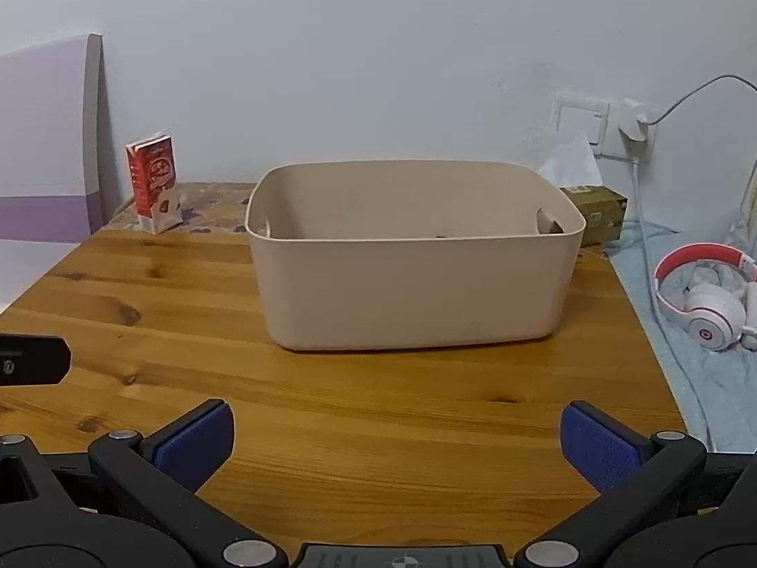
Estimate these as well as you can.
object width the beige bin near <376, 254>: 0.26m
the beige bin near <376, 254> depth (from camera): 0.38m
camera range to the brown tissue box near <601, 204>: 0.62m
